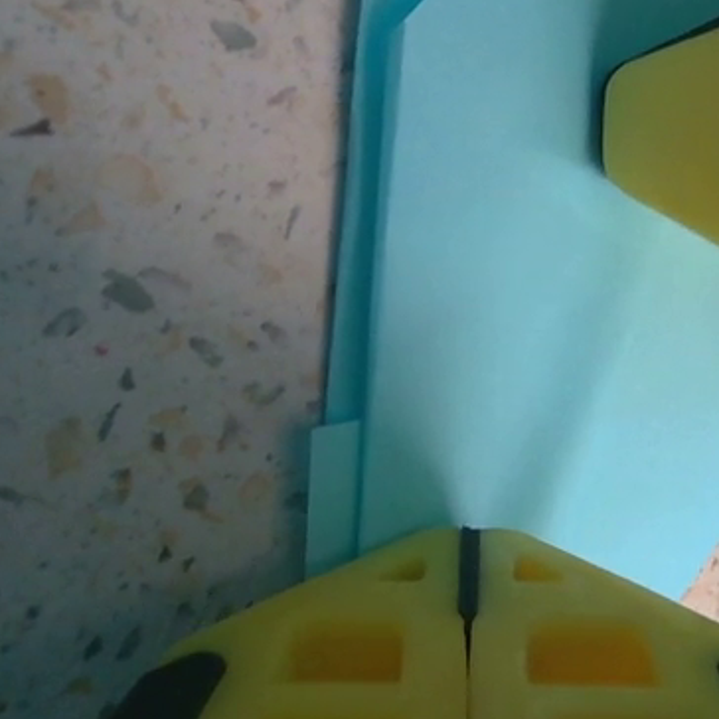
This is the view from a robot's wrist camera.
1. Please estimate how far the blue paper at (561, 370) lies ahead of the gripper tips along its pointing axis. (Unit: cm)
Looks like 1.9 centimeters.
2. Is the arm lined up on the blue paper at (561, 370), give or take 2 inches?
Yes
